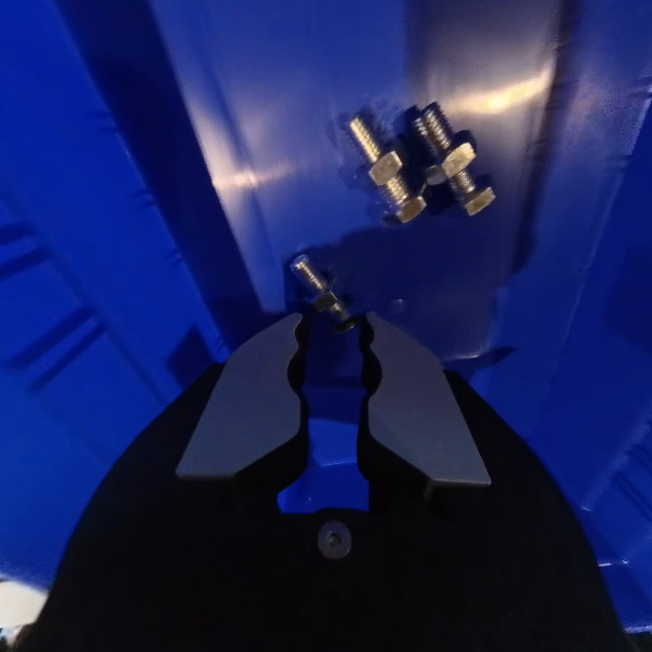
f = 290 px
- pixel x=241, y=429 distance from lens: 7.3 centimetres
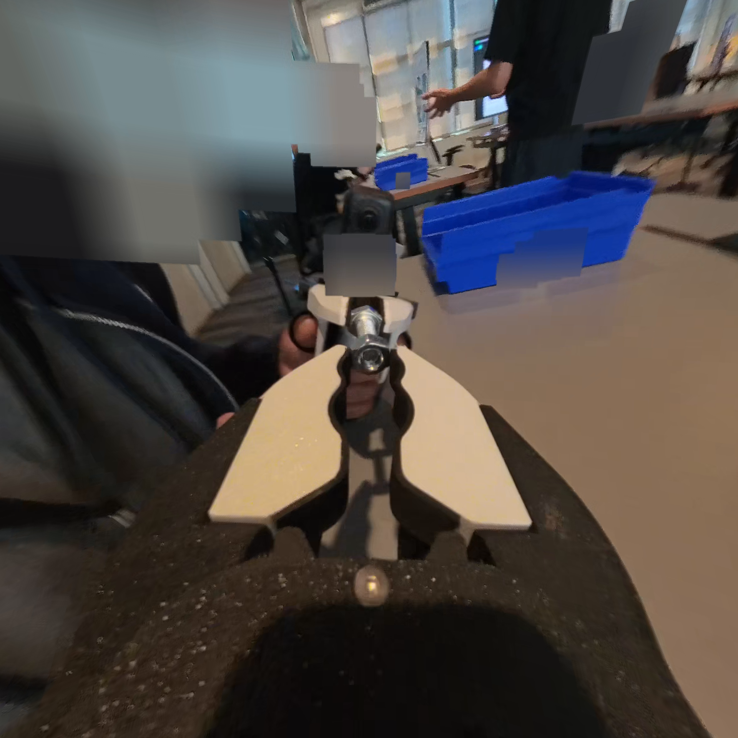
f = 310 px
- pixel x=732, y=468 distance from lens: 20.8 centimetres
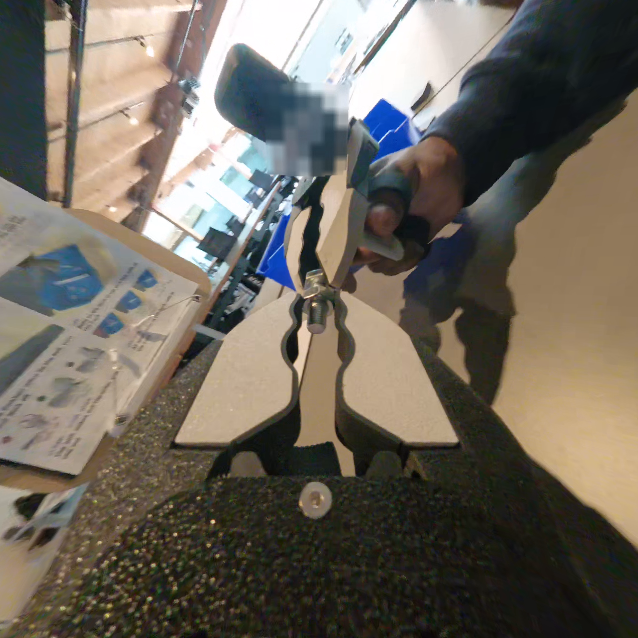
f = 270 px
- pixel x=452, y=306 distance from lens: 23.0 centimetres
